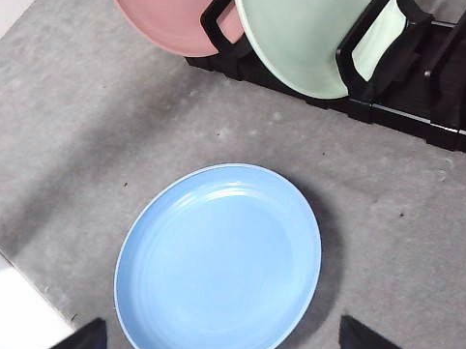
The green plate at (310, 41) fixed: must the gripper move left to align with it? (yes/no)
No
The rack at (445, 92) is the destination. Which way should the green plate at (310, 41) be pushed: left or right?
Right
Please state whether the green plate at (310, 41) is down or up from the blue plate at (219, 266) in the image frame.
Up
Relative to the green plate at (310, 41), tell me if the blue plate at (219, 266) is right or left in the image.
Left
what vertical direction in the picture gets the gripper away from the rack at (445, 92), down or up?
Down
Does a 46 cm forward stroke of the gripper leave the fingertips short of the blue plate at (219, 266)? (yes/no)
No
